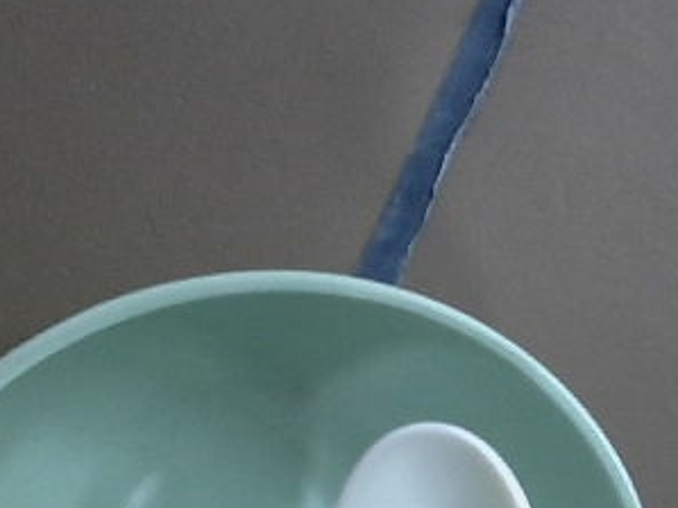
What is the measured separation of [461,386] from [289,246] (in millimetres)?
50

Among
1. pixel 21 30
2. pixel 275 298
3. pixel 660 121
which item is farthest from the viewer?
pixel 660 121

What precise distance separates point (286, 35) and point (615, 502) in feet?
0.353

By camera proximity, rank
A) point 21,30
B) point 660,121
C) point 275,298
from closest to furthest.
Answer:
point 275,298 < point 21,30 < point 660,121

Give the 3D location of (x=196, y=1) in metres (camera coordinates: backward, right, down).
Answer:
(-0.207, -0.027, -0.048)

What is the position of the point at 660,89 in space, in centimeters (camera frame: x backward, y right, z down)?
(-22.5, 6.8, -3.4)

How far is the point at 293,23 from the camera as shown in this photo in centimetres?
21.0

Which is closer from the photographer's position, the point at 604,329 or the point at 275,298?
the point at 275,298

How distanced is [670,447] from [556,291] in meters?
0.047

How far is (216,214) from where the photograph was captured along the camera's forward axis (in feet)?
0.694

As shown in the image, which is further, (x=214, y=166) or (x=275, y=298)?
(x=214, y=166)

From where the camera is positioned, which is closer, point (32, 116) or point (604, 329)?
point (32, 116)

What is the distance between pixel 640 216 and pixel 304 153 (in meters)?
0.074

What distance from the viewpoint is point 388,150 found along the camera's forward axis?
21.6 cm

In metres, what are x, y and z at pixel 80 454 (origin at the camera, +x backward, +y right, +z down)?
(-0.199, -0.049, 0.038)

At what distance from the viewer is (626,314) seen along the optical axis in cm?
23.0

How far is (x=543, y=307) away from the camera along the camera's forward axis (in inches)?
8.92

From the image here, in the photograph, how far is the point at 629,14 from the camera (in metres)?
0.222

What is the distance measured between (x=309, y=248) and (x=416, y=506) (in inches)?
2.93

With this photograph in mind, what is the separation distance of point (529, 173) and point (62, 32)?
0.097m

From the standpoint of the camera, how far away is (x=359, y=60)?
0.699ft

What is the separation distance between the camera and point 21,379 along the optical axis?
158 millimetres

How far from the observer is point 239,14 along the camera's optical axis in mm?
208
